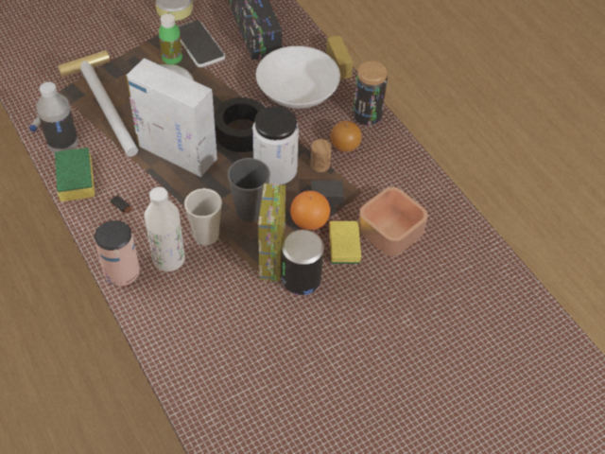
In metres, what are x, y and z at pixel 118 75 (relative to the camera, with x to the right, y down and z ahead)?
(-0.408, -0.336, 1.999)

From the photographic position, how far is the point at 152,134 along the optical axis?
181.3 cm

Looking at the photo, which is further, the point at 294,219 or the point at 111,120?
the point at 111,120

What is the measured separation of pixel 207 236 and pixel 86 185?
10.61 inches

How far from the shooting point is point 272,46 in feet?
6.647

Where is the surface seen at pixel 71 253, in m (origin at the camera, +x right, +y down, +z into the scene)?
(-0.666, 0.078, 2.596)

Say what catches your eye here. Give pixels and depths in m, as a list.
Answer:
- cup (202, 207): 1.712 m
- block (339, 56): 1.986 m

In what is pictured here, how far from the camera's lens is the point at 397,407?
1.534 m

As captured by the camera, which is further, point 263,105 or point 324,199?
point 263,105

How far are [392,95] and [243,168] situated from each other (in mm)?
1396

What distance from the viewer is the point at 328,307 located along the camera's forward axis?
5.412 feet

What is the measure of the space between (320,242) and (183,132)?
36.7cm

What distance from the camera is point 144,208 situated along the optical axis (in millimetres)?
1776

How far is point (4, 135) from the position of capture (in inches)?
112.75

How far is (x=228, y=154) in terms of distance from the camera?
6.124 feet

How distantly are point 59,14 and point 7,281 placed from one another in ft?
2.678

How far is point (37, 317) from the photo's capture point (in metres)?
2.467
